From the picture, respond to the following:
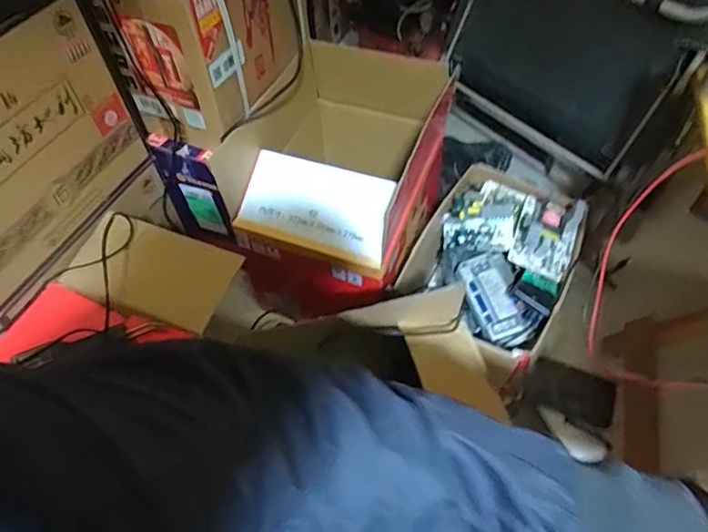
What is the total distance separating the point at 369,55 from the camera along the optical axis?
96.3cm

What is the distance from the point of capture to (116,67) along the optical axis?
85.1 centimetres

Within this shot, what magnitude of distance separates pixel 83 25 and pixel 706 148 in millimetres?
835

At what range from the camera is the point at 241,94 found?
0.877 meters

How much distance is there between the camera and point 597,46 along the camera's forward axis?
96.9 cm

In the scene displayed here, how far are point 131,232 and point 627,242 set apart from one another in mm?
1058

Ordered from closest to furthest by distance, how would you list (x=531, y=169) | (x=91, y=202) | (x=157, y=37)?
(x=157, y=37)
(x=91, y=202)
(x=531, y=169)

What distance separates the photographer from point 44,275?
799 millimetres

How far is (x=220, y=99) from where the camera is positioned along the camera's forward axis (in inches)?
33.70

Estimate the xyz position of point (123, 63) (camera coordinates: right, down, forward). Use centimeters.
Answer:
(-38.3, -33.6, 84.1)

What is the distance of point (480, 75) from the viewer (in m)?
1.148

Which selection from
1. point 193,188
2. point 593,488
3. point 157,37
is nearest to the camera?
point 593,488

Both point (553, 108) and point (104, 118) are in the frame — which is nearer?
point (104, 118)

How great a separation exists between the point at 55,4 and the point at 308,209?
17.82 inches

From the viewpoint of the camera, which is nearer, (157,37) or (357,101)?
(157,37)

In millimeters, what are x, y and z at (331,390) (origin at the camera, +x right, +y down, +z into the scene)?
(-12, 65, 265)

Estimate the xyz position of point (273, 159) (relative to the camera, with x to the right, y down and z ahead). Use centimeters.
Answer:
(-14.0, -18.4, 88.0)

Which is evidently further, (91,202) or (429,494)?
(91,202)

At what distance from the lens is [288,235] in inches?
34.09

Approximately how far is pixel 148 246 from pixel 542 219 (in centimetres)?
69.1

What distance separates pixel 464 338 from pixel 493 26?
750 millimetres

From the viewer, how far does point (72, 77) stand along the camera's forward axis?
0.744 metres

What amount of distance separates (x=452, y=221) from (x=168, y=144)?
1.850 feet
